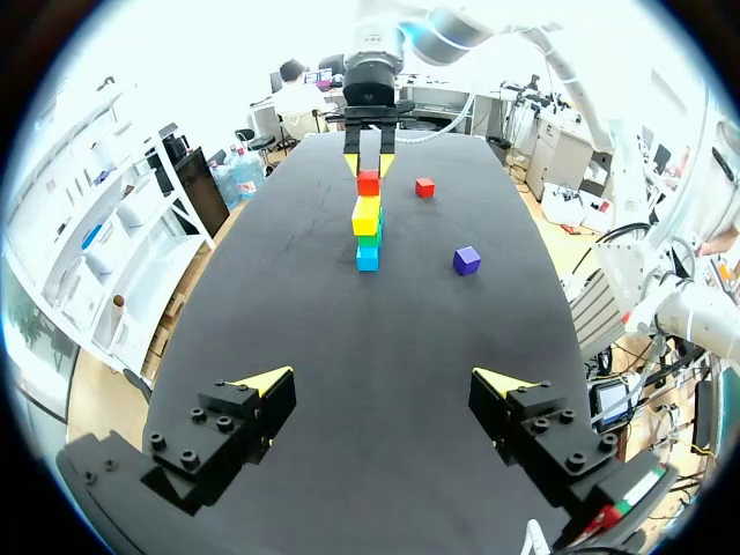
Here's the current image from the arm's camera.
The depth of the surface at column 422, row 426 is 241 mm.
The depth of the surface at column 279, row 479 is 198 mm.
The depth of the surface at column 483, row 334 is 306 mm.
